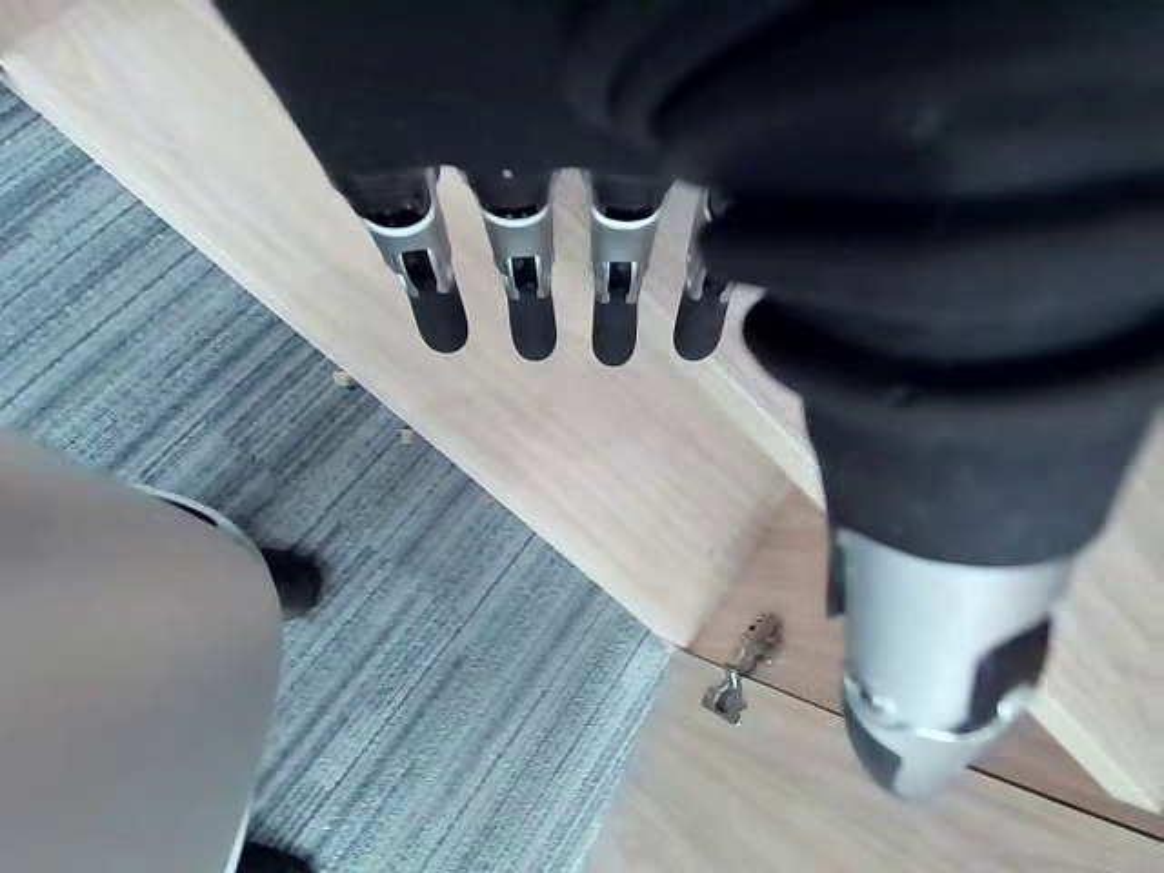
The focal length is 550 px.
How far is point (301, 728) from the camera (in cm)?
51.2
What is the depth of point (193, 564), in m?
0.18
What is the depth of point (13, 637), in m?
0.13
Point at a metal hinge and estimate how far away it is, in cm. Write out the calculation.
Position in the image: (761, 641)
Edges: (718, 714), (773, 613)
Size in pixels = sqrt((773 - 718)^2 + (714 - 613)^2) = 115 px
Actual size: about 10.1 cm
Depth = focal length * actual size / size in pixels = 550 * 10.1 / 115 = 48.3 cm
